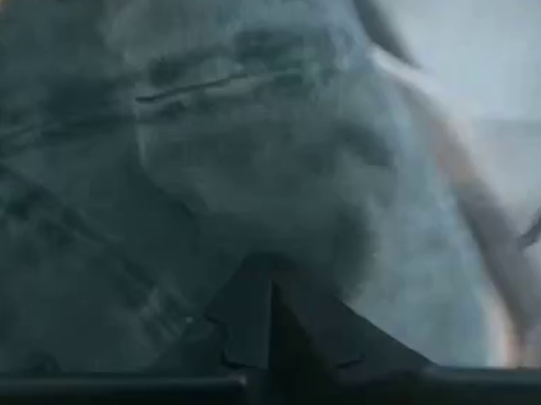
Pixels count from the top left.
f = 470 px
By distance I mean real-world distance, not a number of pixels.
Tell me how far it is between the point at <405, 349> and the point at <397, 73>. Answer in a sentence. A string stretched from the point at <405, 349> to the point at <397, 73> would measure 9.1 in.
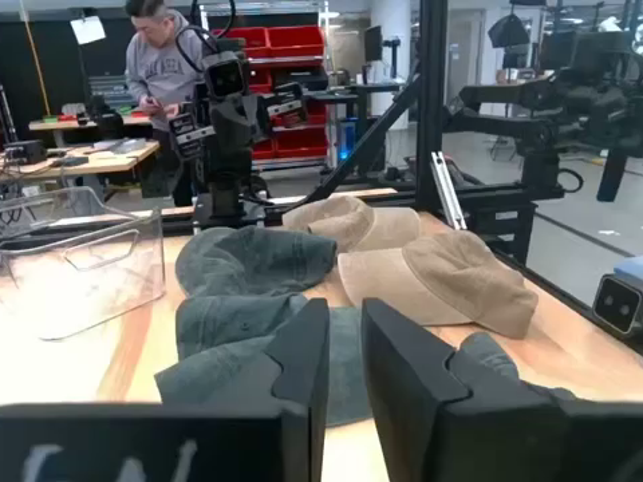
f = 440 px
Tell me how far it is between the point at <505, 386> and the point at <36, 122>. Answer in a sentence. A string stretched from the point at <505, 386> to the point at <36, 122> would measure 193.2 in.
